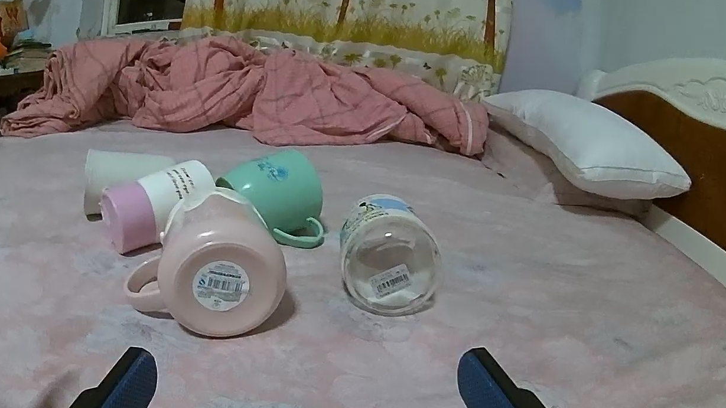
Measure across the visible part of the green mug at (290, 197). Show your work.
Actual size ~ 10.8 cm
Edges: (250, 160), (324, 229)
Size in pixels = sqrt((324 - 250)**2 + (229 - 160)**2) = 101 px
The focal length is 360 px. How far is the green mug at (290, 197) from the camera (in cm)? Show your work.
Depth = focal length * actual size / size in pixels = 360 * 10.8 / 101 = 38.5 cm
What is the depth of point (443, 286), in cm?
33.3
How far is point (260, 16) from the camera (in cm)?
111.0
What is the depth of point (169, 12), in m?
1.323
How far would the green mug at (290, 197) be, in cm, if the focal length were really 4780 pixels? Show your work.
Depth = focal length * actual size / size in pixels = 4780 * 10.8 / 101 = 511.1 cm
